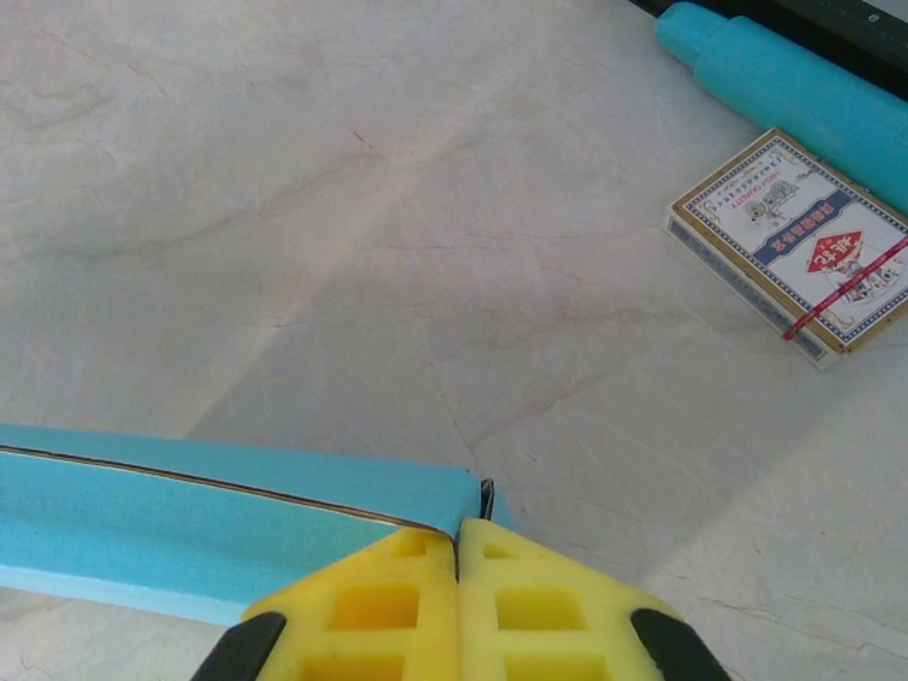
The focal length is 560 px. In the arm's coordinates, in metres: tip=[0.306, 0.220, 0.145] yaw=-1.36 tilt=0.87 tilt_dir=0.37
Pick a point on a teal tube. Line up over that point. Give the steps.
Teal tube: at (773, 81)
Spot straight below the gripper: (521, 565)
Error right in the picture ≈ 0.119 m
Error up in the picture ≈ 0.188 m
Picture right, in the arm's axes = (cos(yaw), sin(yaw)) = (cos(-1.36), sin(-1.36)) = (0.209, -0.978)
Picture up, in the arm's axes = (-sin(yaw), cos(yaw)) = (0.978, 0.209)
Move = error right × picture right + error up × picture up = 0.119 × (0.209, -0.978) + 0.188 × (0.978, 0.209) = (0.209, -0.077) m
Goal = tip + move = (0.306, 0.220) + (0.209, -0.077) = (0.515, 0.143) m
Length of the move = √(0.209² + (-0.077)²) = 0.223 m
Lined up already (within 0.02 m)? 0.223 ≥ 0.02, so no
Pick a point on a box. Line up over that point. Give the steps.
Box: at (781, 226)
Spot straight below the gripper: (521, 565)
Error right in the picture ≈ 0.111 m
Error up in the picture ≈ 0.123 m
Picture right, in the arm's axes = (cos(yaw), sin(yaw)) = (cos(-1.36), sin(-1.36)) = (0.209, -0.978)
Picture up, in the arm's axes = (-sin(yaw), cos(yaw)) = (0.978, 0.209)
Move = error right × picture right + error up × picture up = 0.111 × (0.209, -0.978) + 0.123 × (0.978, 0.209) = (0.143, -0.083) m
Goal = tip + move = (0.306, 0.220) + (0.143, -0.083) = (0.449, 0.137) m
Length of the move = √(0.143² + (-0.083)²) = 0.165 m
Lined up already (within 0.02 m)? 0.165 ≥ 0.02, so no
